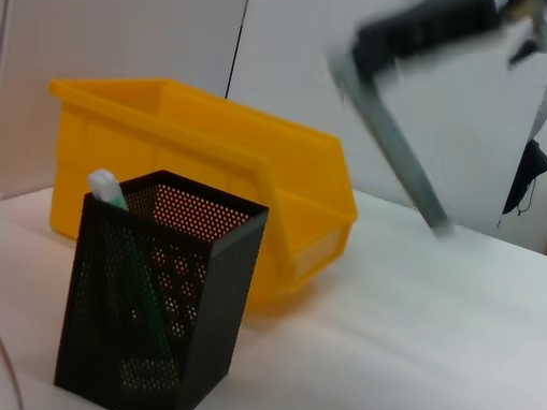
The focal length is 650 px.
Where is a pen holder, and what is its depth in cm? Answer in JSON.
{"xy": [163, 269], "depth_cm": 31.6}
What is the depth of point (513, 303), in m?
0.628
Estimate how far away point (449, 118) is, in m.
0.842
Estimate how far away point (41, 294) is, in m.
0.427
